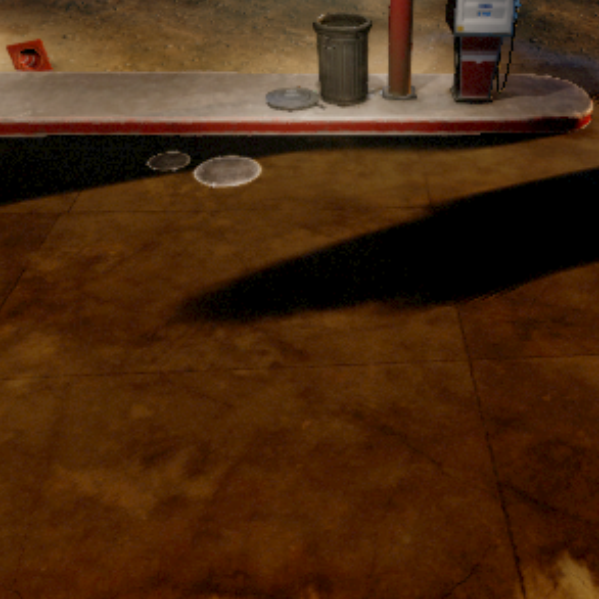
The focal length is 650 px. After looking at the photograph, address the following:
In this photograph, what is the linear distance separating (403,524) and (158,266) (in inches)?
122

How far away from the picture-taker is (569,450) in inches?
152

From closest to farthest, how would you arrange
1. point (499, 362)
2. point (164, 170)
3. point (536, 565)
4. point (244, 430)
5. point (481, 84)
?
point (536, 565) → point (244, 430) → point (499, 362) → point (164, 170) → point (481, 84)

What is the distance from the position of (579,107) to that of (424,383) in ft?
16.1

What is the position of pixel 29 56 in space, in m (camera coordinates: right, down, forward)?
(-3.56, -3.32, 9.56)

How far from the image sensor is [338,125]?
296 inches

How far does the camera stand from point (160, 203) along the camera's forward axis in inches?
257

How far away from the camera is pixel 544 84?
8.08 meters

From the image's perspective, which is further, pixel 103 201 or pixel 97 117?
pixel 97 117

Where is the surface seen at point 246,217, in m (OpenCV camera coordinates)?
(-0.45, -0.77, 6.23)

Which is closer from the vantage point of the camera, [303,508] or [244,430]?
[303,508]

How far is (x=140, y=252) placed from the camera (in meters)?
5.88

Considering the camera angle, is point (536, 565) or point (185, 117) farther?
point (185, 117)

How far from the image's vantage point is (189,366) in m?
4.73

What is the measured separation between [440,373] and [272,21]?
8.21m

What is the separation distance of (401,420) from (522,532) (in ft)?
3.38

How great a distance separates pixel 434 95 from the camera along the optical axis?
26.0ft

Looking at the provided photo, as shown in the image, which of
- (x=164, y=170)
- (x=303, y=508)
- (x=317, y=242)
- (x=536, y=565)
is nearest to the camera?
(x=536, y=565)

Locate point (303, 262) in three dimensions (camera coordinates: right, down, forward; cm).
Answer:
(7, -32, 562)

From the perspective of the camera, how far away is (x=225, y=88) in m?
8.26

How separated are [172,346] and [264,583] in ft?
6.45

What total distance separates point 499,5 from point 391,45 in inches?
52.3

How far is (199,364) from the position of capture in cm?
474
